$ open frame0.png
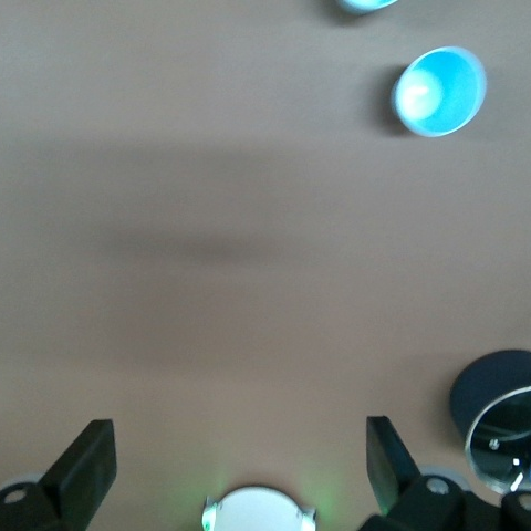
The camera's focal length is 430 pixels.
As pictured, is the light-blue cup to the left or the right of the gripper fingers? Right.
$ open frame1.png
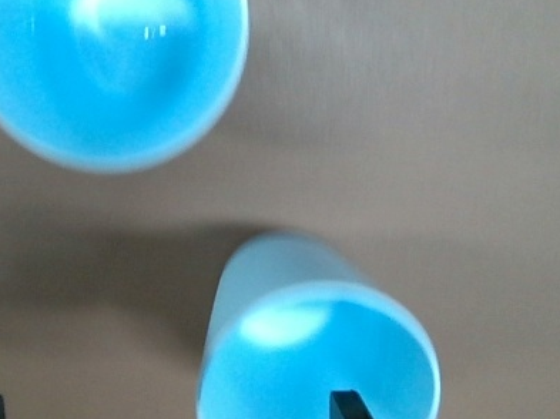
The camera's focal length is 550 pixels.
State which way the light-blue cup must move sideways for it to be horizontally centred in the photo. Right.
